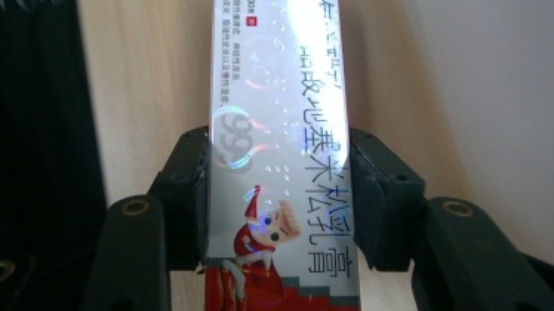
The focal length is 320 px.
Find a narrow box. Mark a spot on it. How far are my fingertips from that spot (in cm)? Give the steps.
Where the fingertips would meet: pixel (273, 151), depth ~ 11.2 cm
Narrow box: pixel (279, 148), depth ~ 8.7 cm
Ahead = object depth - fingertip depth = 8.7 - 11.2 = -2.5 cm
Right of the fingertips ~ 0.0 cm
Down from the fingertips ~ -0.2 cm
Straight-line distance = sqrt(ahead**2 + right**2 + down**2) = sqrt((-2.5)**2 + 0.0**2 + (-0.2)**2) = 2.5 cm
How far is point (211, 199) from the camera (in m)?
0.08
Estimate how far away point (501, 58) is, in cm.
16.1
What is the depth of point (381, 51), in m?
0.16
